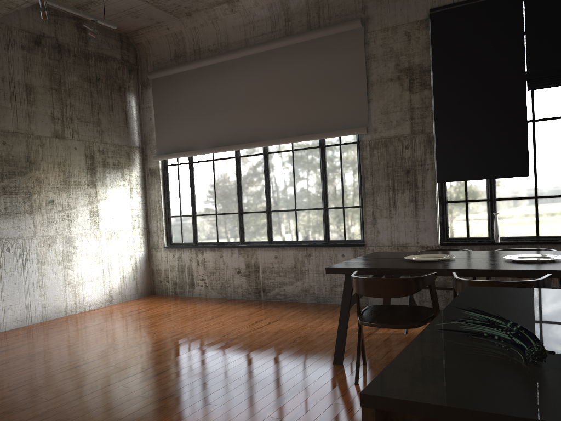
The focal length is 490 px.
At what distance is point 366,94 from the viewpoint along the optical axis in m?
7.57

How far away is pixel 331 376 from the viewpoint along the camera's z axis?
463 centimetres

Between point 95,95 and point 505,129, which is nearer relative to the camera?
point 505,129

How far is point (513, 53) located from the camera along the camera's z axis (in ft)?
21.5

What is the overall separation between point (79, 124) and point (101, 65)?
1311 mm

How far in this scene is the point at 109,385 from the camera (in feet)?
15.5

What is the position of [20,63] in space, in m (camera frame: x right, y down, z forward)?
(-4.14, -2.59, 7.74)

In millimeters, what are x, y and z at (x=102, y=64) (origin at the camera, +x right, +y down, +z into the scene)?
(-3351, -3047, 9152)

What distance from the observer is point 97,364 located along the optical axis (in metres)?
5.44

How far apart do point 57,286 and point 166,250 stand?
7.42 ft

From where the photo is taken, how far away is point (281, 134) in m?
8.33

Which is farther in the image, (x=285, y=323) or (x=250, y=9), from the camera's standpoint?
(x=250, y=9)

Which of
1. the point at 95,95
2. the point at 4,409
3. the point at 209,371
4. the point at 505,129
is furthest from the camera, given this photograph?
the point at 95,95

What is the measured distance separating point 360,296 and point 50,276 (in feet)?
18.4

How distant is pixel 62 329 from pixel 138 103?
485cm

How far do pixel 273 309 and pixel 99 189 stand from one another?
13.1 feet

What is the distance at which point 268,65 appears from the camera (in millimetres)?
8379

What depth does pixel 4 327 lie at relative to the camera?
7.39m

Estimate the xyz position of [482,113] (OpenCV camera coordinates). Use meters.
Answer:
(2.83, -1.57, 6.80)

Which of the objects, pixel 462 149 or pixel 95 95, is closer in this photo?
pixel 462 149

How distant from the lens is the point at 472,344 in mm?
1194

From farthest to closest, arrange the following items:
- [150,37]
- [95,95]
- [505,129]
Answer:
[150,37] > [95,95] > [505,129]

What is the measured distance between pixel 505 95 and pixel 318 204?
324 centimetres
